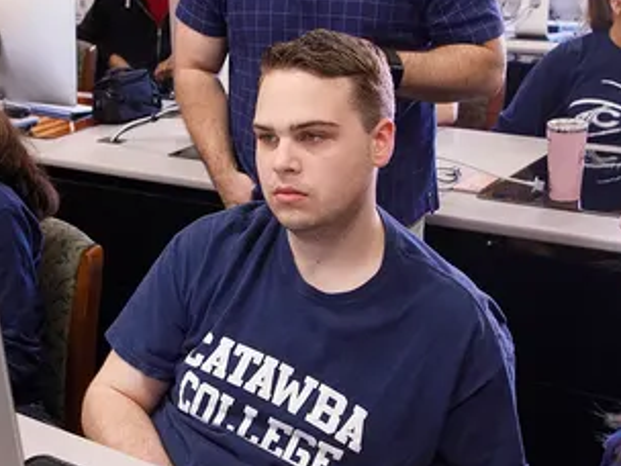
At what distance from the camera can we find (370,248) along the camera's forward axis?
1539mm

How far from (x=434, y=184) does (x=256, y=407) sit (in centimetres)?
103

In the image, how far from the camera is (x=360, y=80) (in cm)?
156

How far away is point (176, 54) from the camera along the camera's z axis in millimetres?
2596

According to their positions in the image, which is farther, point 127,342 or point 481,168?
point 481,168

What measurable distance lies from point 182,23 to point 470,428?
1430 millimetres

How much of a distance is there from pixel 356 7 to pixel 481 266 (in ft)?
2.05

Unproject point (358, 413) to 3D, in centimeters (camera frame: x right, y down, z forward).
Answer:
(6, 23, 146)

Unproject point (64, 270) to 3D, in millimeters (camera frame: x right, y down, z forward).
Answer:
(-422, 65, 1903)

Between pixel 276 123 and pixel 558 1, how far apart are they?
3107 millimetres

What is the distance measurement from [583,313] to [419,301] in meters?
1.00

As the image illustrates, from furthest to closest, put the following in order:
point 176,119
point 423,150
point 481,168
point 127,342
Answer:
point 176,119 > point 481,168 > point 423,150 > point 127,342

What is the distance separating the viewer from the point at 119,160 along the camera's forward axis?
3062 millimetres

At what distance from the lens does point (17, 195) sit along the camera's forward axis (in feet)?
6.56

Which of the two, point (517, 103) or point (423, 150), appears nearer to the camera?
point (423, 150)

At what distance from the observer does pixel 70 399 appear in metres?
1.91

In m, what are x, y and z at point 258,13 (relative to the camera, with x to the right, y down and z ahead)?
(-0.11, -0.47, 2.43)

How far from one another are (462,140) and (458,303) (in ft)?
5.64

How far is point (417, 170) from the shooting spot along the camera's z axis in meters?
2.38

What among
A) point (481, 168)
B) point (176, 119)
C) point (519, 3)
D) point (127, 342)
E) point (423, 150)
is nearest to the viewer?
point (127, 342)

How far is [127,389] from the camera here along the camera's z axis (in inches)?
65.3

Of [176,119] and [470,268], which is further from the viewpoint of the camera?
[176,119]

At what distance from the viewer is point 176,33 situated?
260 cm
